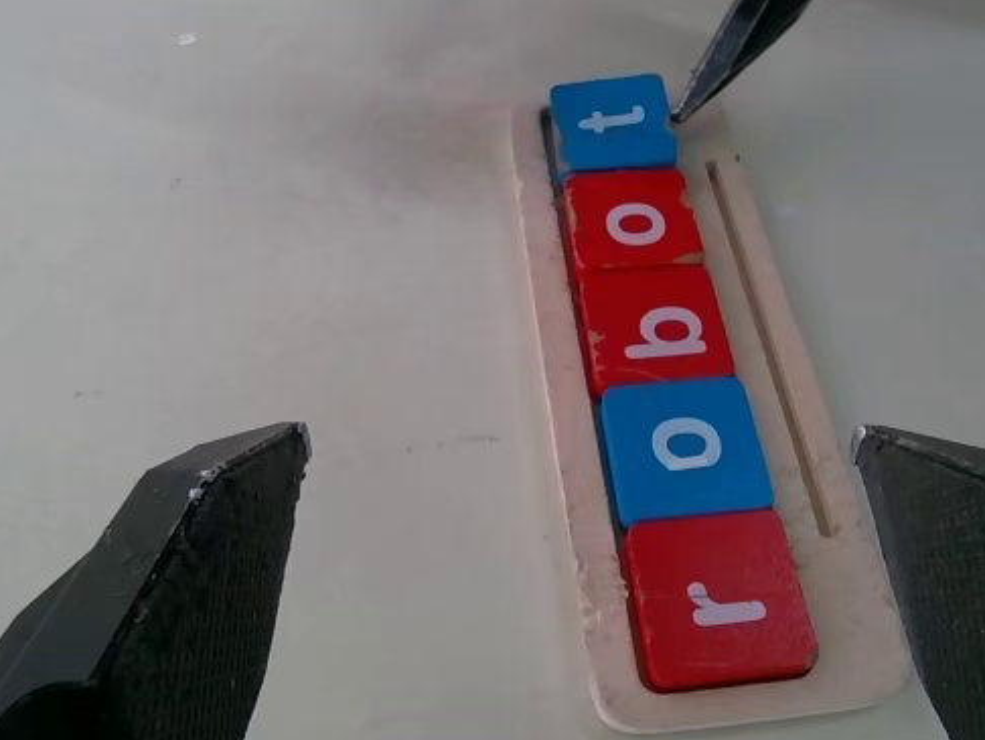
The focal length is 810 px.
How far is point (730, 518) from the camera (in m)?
0.156
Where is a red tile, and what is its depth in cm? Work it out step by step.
Position in the image: (720, 611)
Edge pixels: (713, 517), (730, 685)
Apparent size = sqrt((730 - 713)^2 + (685 - 517)^2) = 169 px
Actual size ≈ 3.1 cm
Distance from the camera = focal length * actual size / apparent size = 810 * 3.1 / 169 = 14.9 cm
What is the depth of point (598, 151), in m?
0.205
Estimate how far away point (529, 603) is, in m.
0.154
